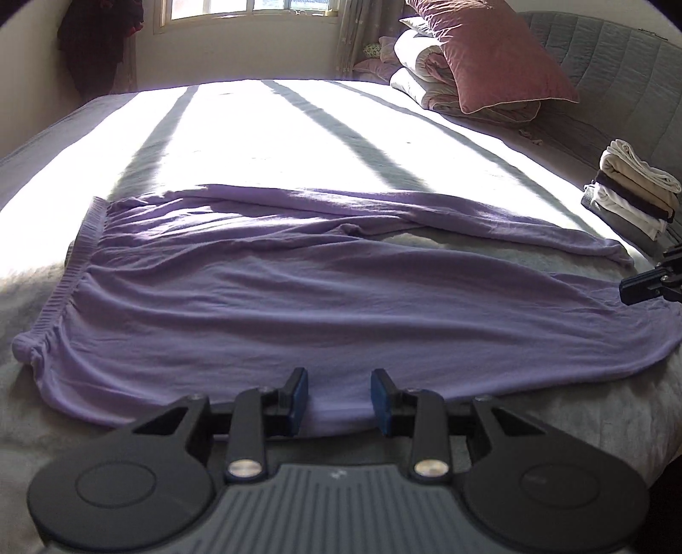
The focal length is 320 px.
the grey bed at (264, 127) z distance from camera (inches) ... 21.6
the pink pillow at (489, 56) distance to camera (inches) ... 27.0
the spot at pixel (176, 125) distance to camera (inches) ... 22.4
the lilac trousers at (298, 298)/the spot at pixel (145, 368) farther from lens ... lilac trousers at (298, 298)
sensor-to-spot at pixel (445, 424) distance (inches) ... 3.2
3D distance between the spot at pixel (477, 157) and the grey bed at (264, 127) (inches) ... 17.0
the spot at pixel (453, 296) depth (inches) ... 9.2
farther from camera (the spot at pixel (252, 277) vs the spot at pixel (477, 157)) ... spot at pixel (477, 157)
